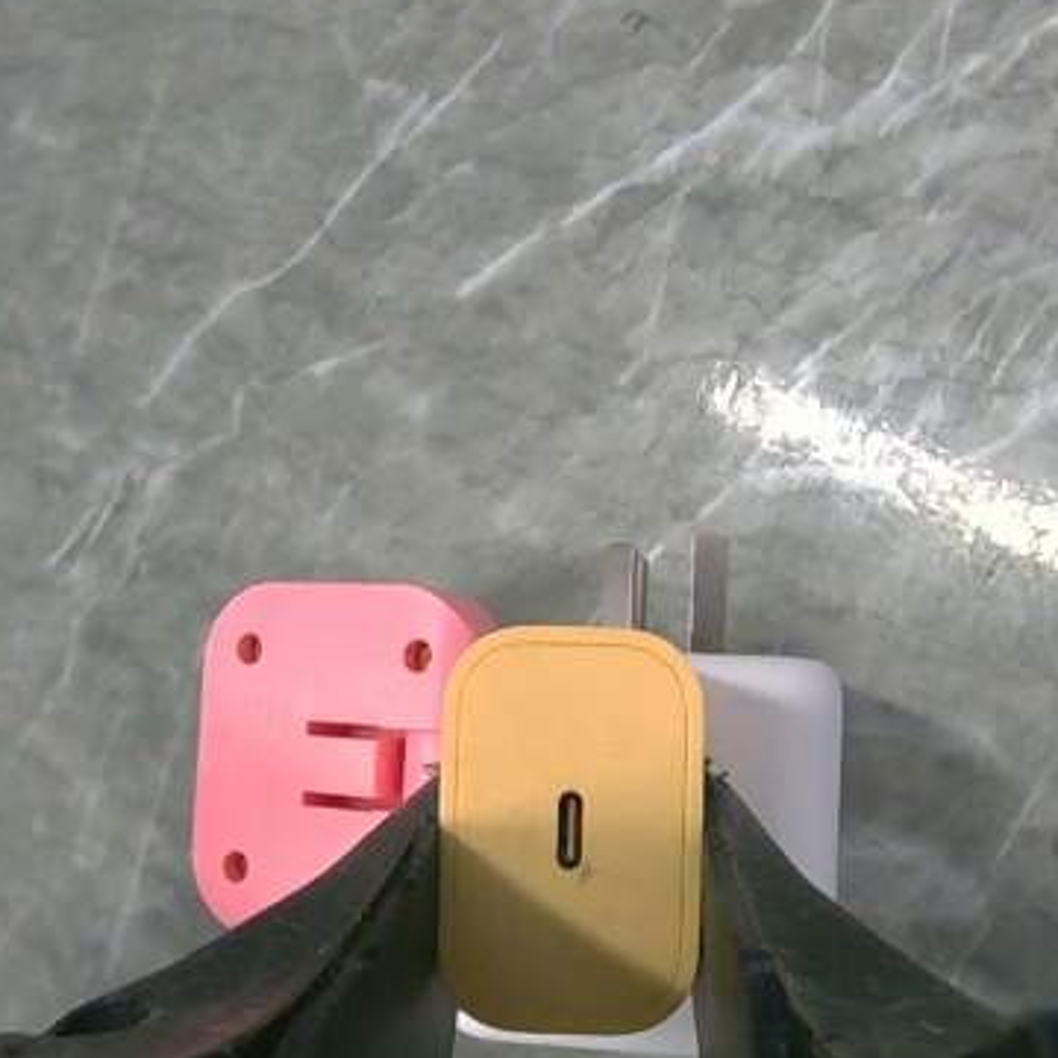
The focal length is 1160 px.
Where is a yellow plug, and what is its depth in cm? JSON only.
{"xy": [574, 739], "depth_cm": 12.3}
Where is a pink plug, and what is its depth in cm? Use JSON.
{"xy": [324, 674], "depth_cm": 20.6}
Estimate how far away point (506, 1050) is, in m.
0.244
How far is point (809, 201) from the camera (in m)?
0.220
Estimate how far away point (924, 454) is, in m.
0.208
